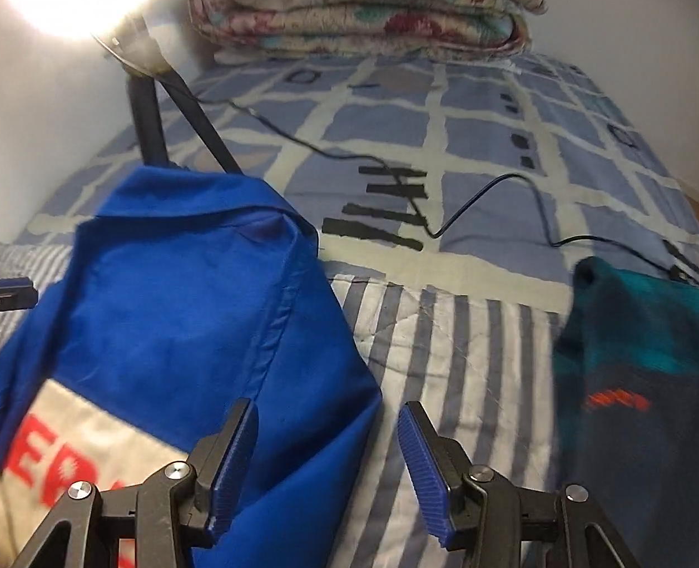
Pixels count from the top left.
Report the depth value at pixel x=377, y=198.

31cm

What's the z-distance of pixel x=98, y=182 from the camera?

40cm

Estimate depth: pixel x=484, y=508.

6cm

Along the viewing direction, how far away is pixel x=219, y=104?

51cm

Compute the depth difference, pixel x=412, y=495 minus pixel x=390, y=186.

-18cm

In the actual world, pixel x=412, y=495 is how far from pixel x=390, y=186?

27cm

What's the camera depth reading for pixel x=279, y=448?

14cm

